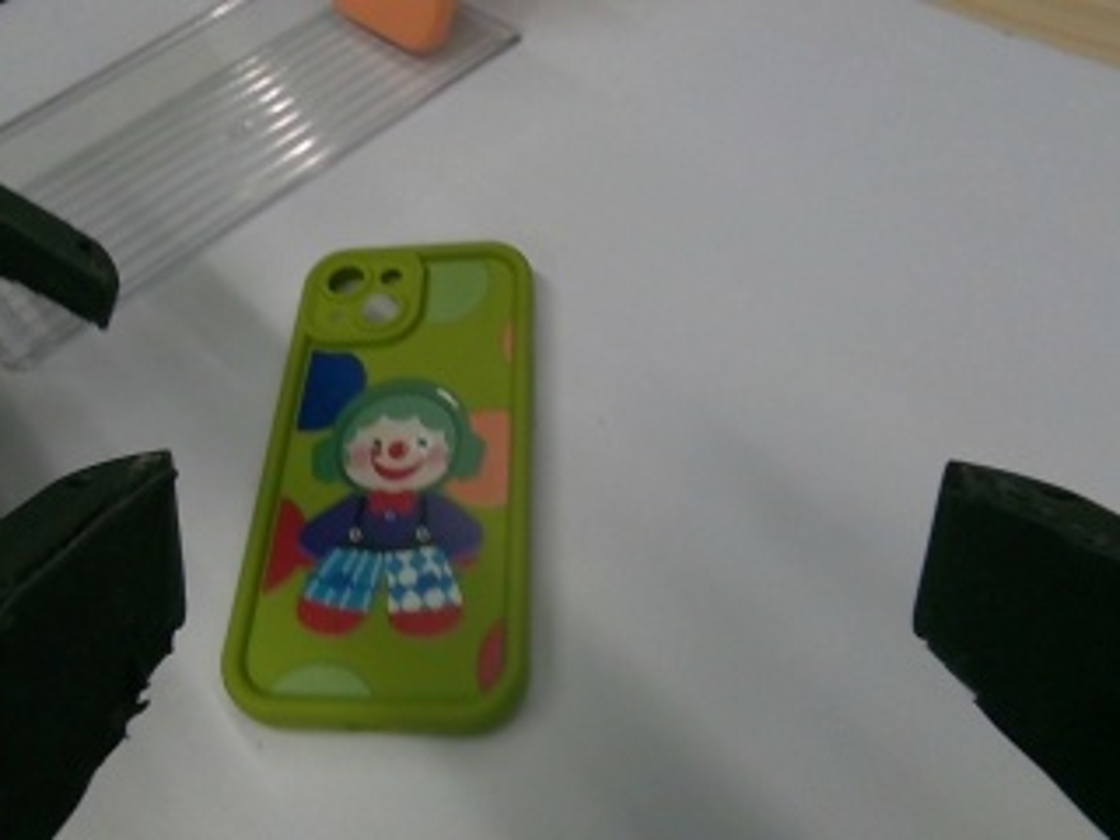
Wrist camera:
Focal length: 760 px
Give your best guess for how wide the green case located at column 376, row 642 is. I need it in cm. 7.4
